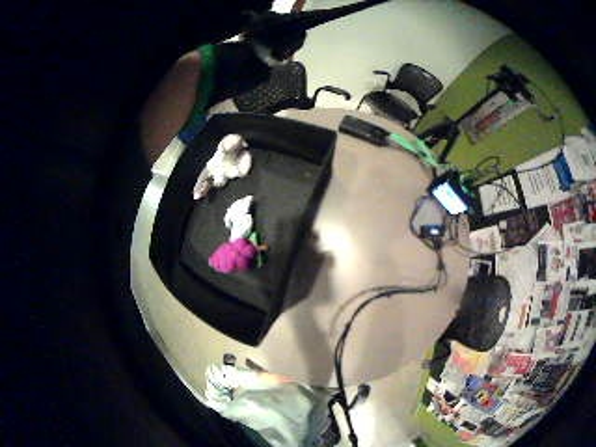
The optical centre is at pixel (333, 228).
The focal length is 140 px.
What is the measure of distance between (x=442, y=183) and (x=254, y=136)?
1.734 feet

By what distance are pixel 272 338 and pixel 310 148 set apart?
449 mm

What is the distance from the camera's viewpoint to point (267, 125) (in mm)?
246

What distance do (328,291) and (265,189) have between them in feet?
0.920

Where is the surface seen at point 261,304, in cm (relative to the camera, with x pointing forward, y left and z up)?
(25.4, 15.2, -16.1)

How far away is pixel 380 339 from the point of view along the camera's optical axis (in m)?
0.303

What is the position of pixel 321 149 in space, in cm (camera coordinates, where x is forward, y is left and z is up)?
(28.5, 2.7, 17.4)

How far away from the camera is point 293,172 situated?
327 millimetres

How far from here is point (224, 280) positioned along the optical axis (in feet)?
0.814

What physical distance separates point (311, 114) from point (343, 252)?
465 mm

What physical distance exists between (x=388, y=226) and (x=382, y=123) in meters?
0.400

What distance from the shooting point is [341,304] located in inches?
11.76

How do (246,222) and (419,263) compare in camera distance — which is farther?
(419,263)

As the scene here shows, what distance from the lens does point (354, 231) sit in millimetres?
334

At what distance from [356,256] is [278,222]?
0.636 feet

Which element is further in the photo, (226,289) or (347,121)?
(347,121)

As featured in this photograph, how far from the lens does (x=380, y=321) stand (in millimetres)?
310

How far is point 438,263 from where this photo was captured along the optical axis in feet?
1.213

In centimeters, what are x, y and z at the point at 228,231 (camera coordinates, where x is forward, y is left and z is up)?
(27.4, 24.1, -0.8)

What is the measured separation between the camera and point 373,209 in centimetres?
35.4

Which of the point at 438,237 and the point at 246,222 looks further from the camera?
the point at 438,237
